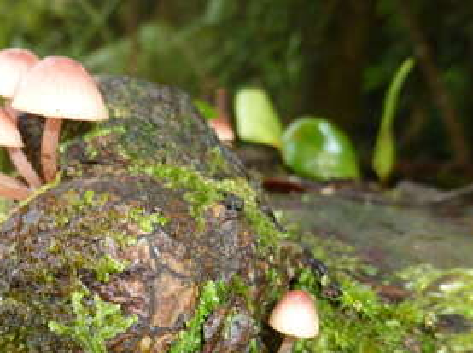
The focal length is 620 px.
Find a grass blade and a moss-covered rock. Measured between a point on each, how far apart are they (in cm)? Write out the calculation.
Grass blade: at (386, 125), depth ≈ 24.3 cm
Moss-covered rock: at (128, 304), depth ≈ 11.3 cm
Gap across the image ≈ 10.8 cm
Depth gap = 24.3 - 11.3 = 13.0 cm
Straight-line distance = sqrt(gap across the image^2 + depth gap^2) = sqrt(10.8^2 + 13.0^2) = 16.9 cm
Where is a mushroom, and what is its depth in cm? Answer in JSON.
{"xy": [4, 87], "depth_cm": 14.1}
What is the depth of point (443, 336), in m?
0.142
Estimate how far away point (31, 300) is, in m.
0.115
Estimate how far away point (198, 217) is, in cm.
12.2
